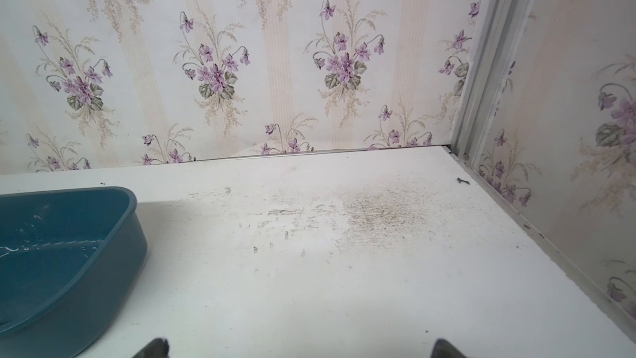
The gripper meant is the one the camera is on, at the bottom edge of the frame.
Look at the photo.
With respect to the gripper tips, the lateral displacement of the storage box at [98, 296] is 15.9 centimeters left.
The approach-axis offset between the TCP and the storage box is 9.4 centimeters.
